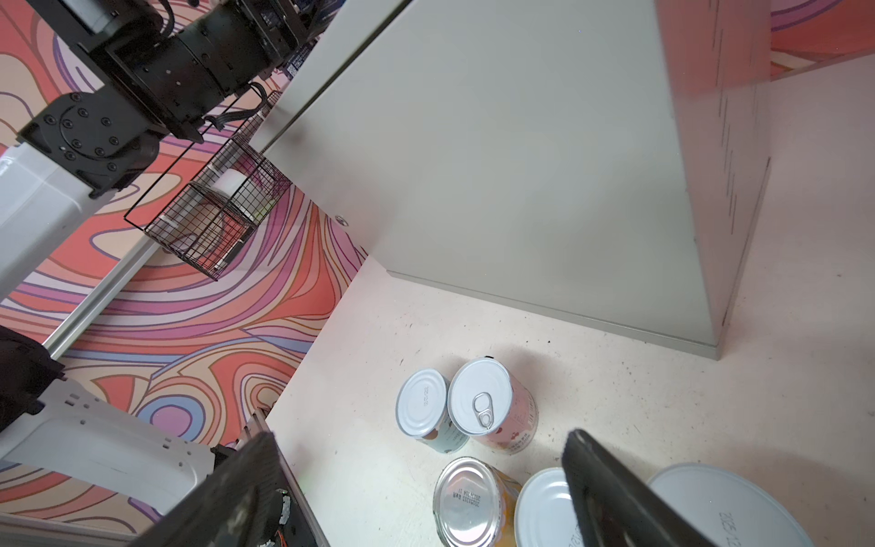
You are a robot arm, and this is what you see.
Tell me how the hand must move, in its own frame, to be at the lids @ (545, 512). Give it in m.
Move the gripper 0.095 meters right, 0.162 meters down and 0.064 meters forward.
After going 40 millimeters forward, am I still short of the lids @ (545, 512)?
Yes.
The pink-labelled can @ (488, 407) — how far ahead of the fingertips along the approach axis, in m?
0.150 meters more.
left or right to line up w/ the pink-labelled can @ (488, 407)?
right
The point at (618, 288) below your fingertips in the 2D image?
No.
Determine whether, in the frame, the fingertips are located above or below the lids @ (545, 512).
The fingertips appear above the lids @ (545, 512) in the frame.
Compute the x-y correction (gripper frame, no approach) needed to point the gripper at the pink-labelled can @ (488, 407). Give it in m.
You'd move 0.070 meters right and 0.159 meters down.
